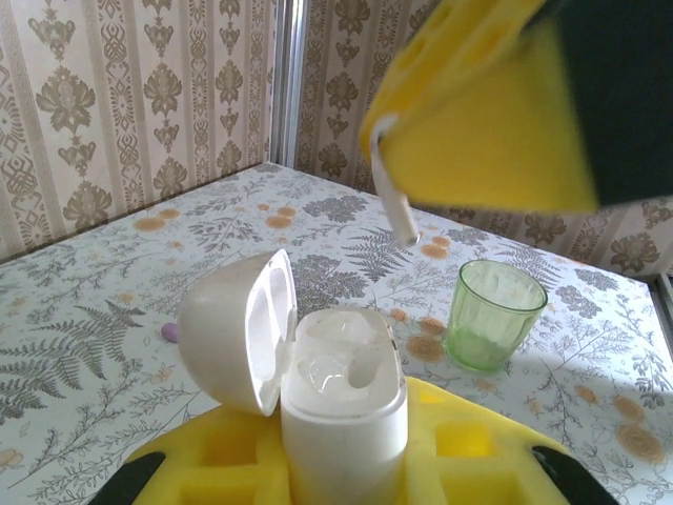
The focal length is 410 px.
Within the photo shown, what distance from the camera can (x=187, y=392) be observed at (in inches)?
13.49

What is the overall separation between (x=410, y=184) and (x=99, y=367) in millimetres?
363

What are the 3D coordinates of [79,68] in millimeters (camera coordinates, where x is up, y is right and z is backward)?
(215, -305, -474)

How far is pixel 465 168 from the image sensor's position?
3.09 inches

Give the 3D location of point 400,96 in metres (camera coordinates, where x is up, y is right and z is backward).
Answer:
(0.039, 0.015, -0.101)

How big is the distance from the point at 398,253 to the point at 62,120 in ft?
1.49

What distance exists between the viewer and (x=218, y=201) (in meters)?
0.66

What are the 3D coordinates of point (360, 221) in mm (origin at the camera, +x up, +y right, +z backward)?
(51, 33, -667)

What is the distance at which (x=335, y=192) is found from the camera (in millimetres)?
759

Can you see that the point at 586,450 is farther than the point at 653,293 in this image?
No

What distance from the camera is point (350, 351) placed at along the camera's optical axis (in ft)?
0.24

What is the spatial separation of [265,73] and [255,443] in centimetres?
80.6

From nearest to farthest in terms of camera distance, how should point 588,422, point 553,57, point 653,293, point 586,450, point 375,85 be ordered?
point 553,57 < point 586,450 < point 588,422 < point 653,293 < point 375,85

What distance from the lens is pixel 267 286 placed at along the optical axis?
75 mm

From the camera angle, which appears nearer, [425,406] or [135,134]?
[425,406]

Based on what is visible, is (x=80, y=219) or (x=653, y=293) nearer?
(x=80, y=219)

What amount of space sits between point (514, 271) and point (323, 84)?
554mm

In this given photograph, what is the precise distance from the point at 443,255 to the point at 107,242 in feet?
1.50

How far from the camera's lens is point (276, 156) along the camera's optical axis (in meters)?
0.88

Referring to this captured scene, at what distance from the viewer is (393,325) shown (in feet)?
1.50

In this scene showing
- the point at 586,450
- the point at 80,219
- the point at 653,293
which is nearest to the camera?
the point at 586,450

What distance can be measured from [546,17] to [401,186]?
0.04 metres

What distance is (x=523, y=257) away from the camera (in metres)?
0.64
